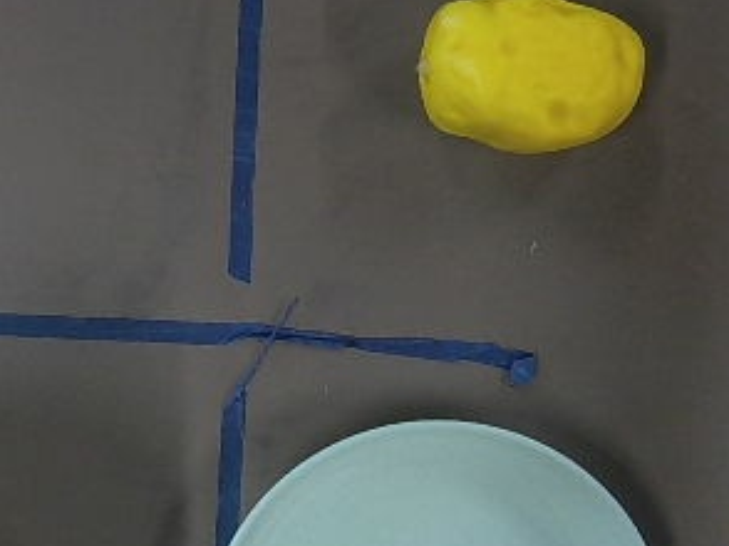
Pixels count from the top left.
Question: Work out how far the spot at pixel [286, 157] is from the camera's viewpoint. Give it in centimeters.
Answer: About 50.2 cm from the camera.

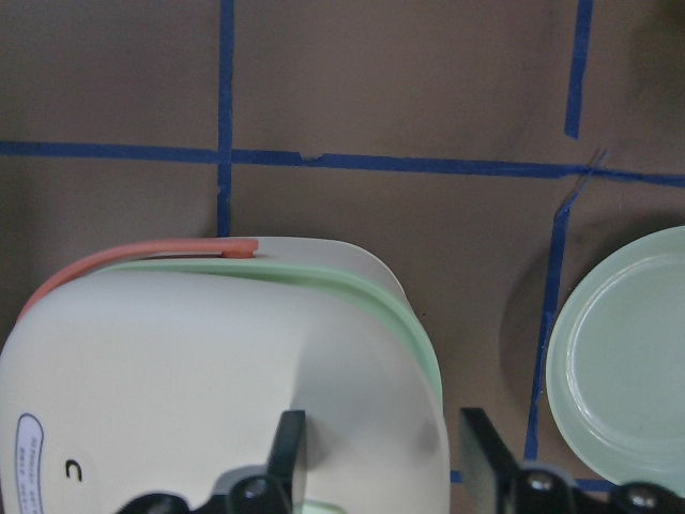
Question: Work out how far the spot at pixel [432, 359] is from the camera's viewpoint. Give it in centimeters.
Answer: About 21.3 cm from the camera.

